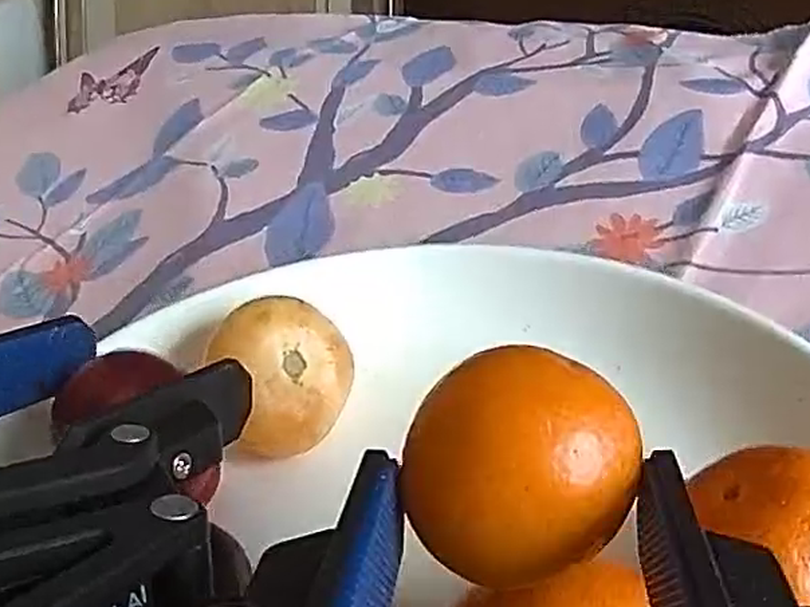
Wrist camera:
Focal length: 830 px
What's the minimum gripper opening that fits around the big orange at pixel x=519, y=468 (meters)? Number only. 0.034
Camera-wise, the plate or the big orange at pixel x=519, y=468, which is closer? big orange
